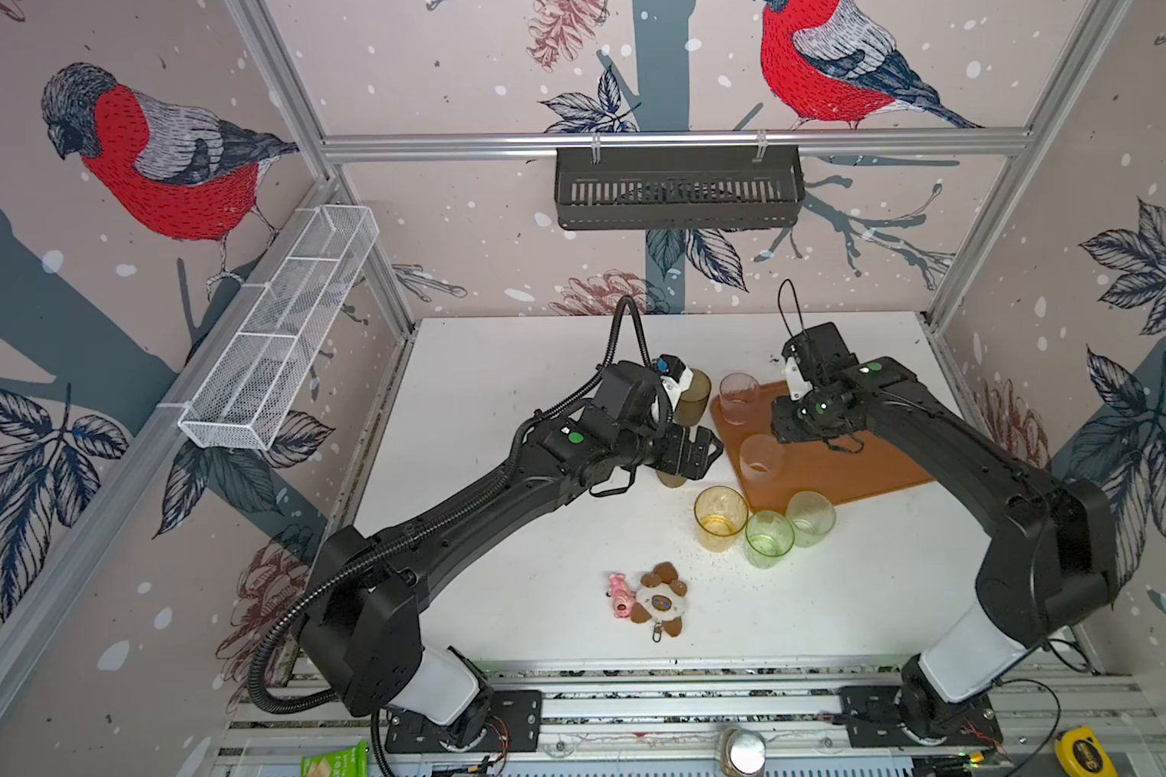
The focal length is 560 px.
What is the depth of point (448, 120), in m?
0.919
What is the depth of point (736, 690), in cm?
77.8
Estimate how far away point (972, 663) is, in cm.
57.3
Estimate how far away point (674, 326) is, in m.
1.232
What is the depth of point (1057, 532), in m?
0.502
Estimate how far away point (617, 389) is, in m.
0.610
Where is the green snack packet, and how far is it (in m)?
(330, 775), 0.692 m
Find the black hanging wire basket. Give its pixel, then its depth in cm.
(758, 186), 95.4 cm
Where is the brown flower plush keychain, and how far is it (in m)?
(660, 597), 0.820 m
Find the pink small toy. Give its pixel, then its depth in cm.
(621, 597), 81.8 cm
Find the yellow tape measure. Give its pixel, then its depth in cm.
(1079, 752), 69.8 cm
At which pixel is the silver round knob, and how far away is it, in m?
(743, 752), 0.629 m
